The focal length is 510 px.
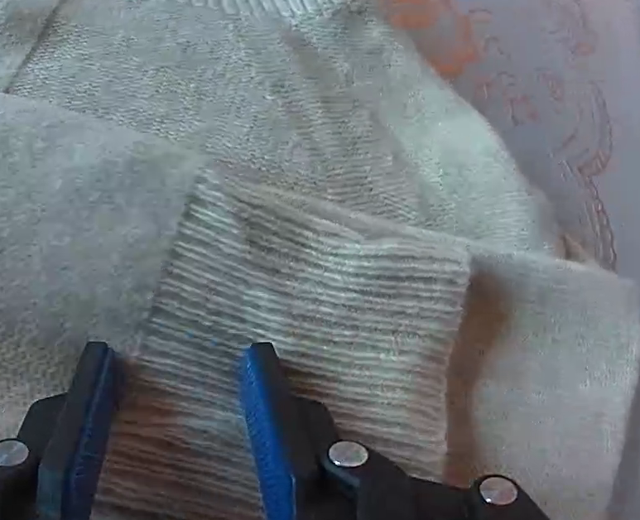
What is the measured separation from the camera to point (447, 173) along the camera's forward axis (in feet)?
0.618

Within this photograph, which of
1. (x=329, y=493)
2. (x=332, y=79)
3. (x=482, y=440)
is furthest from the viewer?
(x=332, y=79)

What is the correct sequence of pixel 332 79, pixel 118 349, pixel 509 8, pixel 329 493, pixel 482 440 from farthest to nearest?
pixel 509 8, pixel 332 79, pixel 482 440, pixel 118 349, pixel 329 493

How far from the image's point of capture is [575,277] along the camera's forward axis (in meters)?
0.178

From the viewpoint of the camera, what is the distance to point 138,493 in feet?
0.373

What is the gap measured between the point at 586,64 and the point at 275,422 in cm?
28.2

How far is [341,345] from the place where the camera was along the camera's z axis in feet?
0.445

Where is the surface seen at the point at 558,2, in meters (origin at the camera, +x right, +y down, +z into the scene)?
(0.170, -0.160, 0.283)

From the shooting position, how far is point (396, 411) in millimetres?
132

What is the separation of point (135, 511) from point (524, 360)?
0.130 metres

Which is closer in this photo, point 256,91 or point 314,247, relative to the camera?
point 314,247

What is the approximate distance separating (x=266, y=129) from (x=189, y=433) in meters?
0.103

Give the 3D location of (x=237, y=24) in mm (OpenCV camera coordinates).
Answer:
(-29, -94, 187)

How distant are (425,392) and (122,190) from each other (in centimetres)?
10.1

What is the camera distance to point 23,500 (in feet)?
0.212

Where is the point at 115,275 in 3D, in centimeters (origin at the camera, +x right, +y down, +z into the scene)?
(-5.3, 0.4, 12.7)

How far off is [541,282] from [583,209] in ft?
0.228

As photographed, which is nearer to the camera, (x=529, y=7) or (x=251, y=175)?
(x=251, y=175)

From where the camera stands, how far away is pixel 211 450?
0.121 m

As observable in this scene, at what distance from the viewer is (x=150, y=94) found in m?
0.162

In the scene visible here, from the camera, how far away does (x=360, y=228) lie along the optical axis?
14.5cm

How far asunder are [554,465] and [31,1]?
0.868ft

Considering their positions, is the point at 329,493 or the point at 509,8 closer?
the point at 329,493
